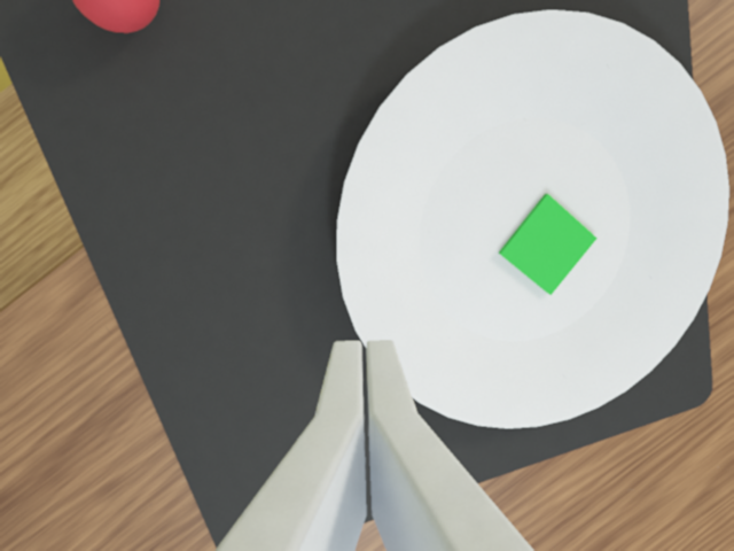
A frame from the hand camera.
What is the distance between the camera and the plate at pixel (483, 178) in cm?
=> 28.6
Straight-line distance, the tile at pixel (547, 245) to the plate at pixel (483, 178) in cm?
=> 6.1
camera to the point at (91, 48) distance pls
Give it in cm.
=> 24.1
For this image, determine the depth of the tile at pixel (547, 245). Give it in cm.
=> 29.8
How far is the point at (91, 48) located from the point at (517, 515) in cm?
=> 41.6
Need depth of the point at (264, 325) from the camera. Give it in cm.
=> 28.9
How far into the scene is the point at (517, 515), counting from the camera in cm?
=> 35.7
what is distance of the point at (176, 449) to the camera
Give it in cm.
=> 29.9
